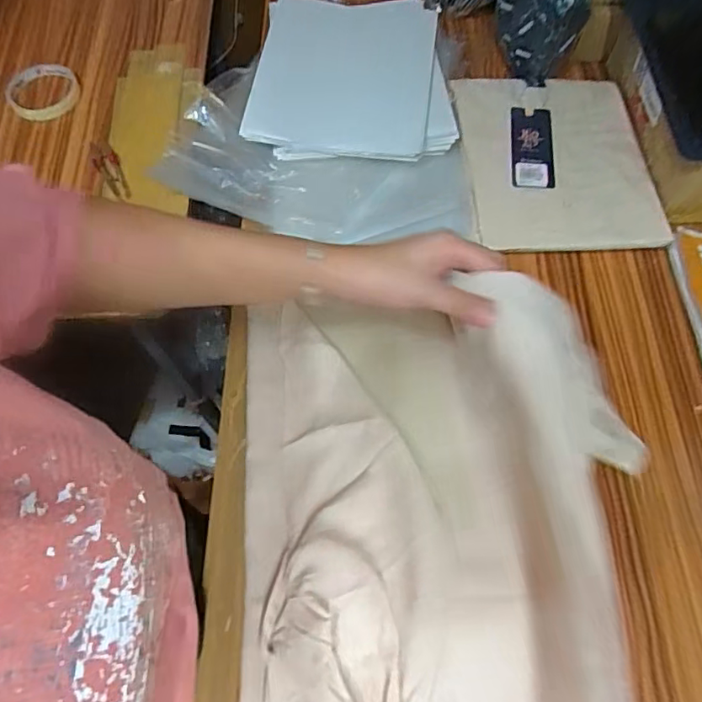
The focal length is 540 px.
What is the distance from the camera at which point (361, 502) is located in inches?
18.48

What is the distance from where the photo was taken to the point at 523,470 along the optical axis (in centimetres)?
46.0

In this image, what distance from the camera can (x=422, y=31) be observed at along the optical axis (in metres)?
0.72

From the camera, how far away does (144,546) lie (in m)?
0.24

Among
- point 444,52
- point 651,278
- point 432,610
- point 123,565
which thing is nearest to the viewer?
point 123,565

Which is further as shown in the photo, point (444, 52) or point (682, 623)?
point (444, 52)

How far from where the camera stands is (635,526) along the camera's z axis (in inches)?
18.85

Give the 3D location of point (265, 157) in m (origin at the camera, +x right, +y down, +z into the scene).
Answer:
(-0.100, -0.225, 0.628)

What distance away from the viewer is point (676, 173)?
0.56m

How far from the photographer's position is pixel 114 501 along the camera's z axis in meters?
0.22

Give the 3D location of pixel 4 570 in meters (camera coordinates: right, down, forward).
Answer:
(-0.113, 0.072, 0.176)

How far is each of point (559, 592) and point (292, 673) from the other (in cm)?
21.7

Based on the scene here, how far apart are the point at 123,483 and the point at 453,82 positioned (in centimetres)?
64.7

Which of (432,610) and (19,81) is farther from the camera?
(19,81)

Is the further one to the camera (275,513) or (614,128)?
(614,128)

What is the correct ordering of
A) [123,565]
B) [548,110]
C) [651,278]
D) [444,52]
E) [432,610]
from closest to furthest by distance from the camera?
[123,565] → [432,610] → [651,278] → [548,110] → [444,52]

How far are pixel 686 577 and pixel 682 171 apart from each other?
39.5 cm

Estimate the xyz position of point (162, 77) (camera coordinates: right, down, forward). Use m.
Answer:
(-0.250, -0.363, 0.716)

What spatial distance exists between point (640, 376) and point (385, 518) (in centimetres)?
31.5

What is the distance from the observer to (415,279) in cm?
36.2

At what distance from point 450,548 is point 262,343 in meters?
0.26

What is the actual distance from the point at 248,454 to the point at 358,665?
0.19 metres

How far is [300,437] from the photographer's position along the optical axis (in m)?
0.49
